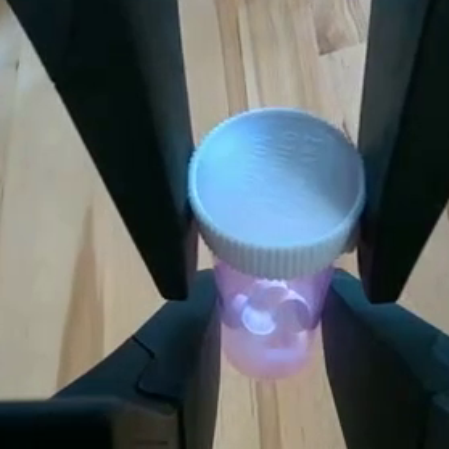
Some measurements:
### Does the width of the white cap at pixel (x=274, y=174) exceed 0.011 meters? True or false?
True

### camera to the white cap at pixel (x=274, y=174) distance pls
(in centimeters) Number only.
7.4

